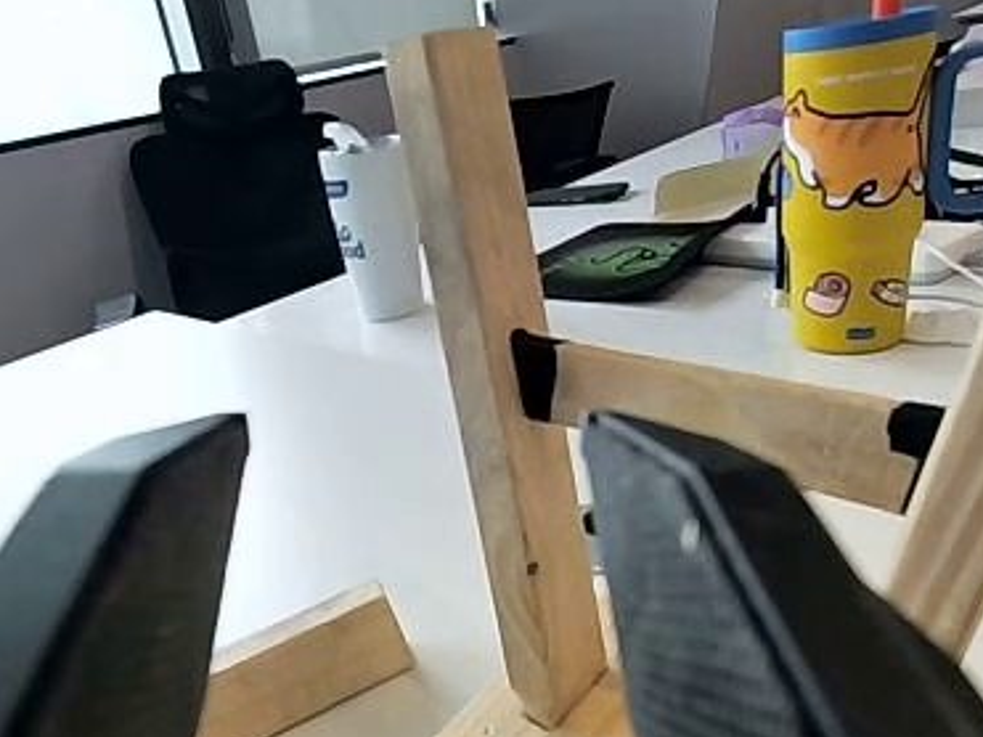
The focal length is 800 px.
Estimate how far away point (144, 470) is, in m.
0.075
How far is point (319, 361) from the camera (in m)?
0.727
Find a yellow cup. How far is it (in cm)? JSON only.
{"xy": [870, 104], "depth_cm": 47.2}
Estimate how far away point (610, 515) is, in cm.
9.2
